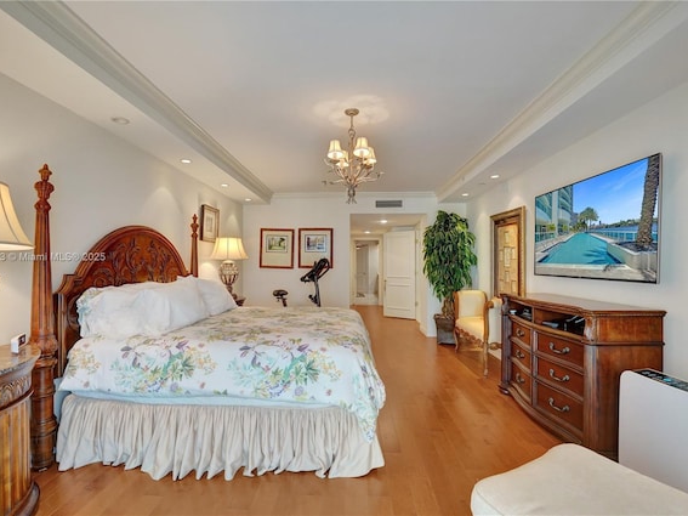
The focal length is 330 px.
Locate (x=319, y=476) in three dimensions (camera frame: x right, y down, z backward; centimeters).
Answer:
(-15, 130, -198)

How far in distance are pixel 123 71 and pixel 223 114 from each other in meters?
0.78

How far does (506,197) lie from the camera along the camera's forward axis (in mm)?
4239

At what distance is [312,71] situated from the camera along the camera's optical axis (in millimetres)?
2103

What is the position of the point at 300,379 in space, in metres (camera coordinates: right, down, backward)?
(-0.26, 0.73, -2.00)

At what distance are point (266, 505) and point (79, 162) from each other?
2570 mm

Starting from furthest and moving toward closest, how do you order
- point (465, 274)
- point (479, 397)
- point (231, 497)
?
1. point (465, 274)
2. point (479, 397)
3. point (231, 497)

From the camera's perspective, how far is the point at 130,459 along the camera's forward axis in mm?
2053

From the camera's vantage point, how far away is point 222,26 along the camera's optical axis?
1.71 meters

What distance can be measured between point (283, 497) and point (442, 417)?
4.95 ft

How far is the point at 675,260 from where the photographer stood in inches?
78.6

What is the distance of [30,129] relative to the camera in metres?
2.02

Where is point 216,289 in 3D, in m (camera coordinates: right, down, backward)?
(-1.29, 0.32, -3.35)

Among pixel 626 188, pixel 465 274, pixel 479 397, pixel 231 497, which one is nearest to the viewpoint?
pixel 231 497

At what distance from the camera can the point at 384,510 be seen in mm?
1723

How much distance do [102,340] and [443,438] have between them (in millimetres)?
2427

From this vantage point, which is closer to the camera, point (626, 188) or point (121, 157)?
point (626, 188)

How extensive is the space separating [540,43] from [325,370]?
2.22 meters

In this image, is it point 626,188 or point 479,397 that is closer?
point 626,188

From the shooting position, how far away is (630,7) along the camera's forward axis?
1610mm

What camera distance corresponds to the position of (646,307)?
7.18 ft

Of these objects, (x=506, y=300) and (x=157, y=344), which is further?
(x=506, y=300)

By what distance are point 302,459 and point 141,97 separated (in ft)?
8.46
